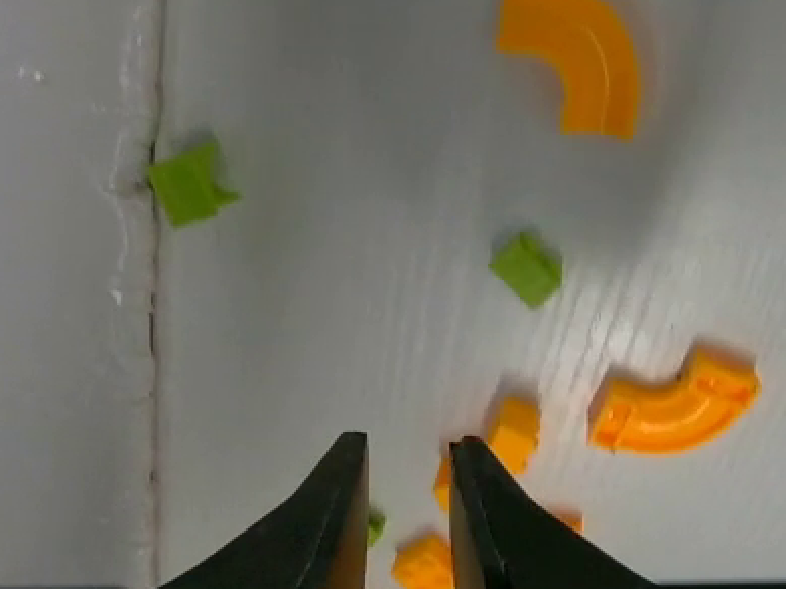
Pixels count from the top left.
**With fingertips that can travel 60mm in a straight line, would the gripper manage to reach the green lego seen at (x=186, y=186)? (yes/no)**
No

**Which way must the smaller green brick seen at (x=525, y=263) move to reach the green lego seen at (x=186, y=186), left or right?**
Left

